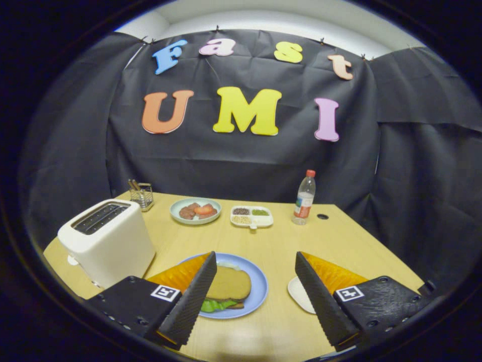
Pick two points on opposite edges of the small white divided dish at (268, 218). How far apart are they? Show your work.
Physical size ≈ 16.3 cm
Opposite edges: (230, 216), (272, 218)
Apparent size = √((272 - 230)² + (218 - 216)²) = 42 px
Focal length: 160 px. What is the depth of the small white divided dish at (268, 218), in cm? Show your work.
Distance = focal length × physical size / apparent size = 160 × 16.3 / 42 = 62.1 cm
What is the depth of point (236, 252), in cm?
40.9
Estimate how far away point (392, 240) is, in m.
0.70
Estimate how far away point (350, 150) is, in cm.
90.9
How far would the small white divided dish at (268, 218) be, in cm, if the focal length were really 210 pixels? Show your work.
Distance = focal length × physical size / apparent size = 210 × 16.3 / 42 = 81.5 cm
